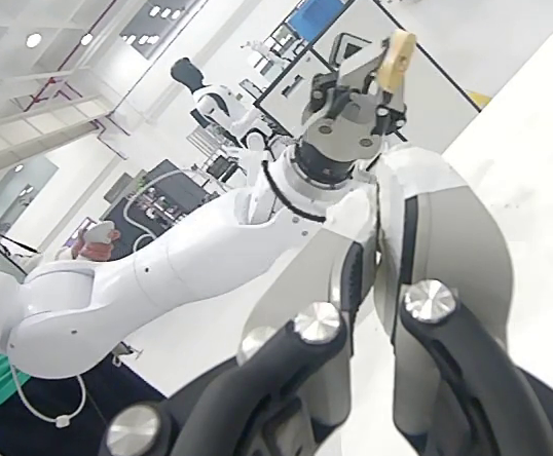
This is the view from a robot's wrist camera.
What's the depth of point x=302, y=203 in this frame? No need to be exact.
47 cm
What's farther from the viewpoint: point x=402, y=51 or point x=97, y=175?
point x=97, y=175
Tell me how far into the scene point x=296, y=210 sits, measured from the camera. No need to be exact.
48 cm
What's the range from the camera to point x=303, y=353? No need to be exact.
8 cm
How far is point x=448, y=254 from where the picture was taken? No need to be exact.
10 cm
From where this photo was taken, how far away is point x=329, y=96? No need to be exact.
39 cm
